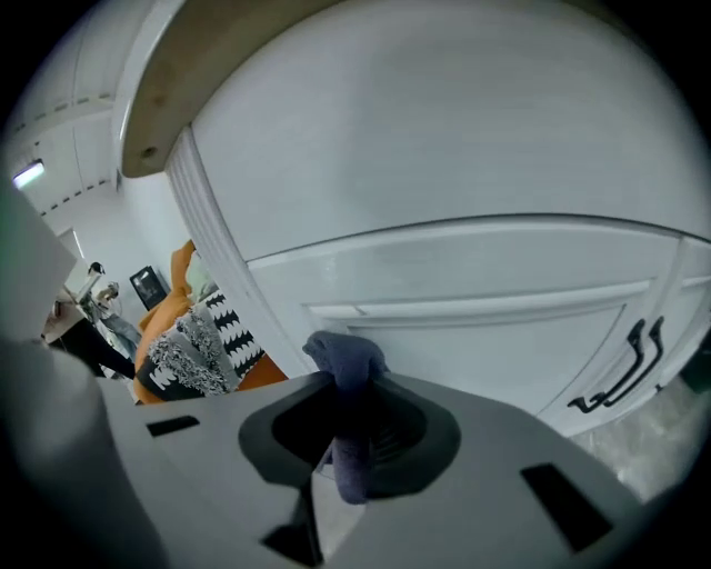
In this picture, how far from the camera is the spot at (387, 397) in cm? 7.6 cm
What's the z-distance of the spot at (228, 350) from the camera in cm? 34.8 cm
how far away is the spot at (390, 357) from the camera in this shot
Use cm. 10.0 cm
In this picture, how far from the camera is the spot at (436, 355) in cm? 8.8 cm
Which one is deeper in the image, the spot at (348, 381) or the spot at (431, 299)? The spot at (348, 381)
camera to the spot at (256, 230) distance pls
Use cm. 7.2 cm
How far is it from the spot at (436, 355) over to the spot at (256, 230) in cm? 11.7 cm
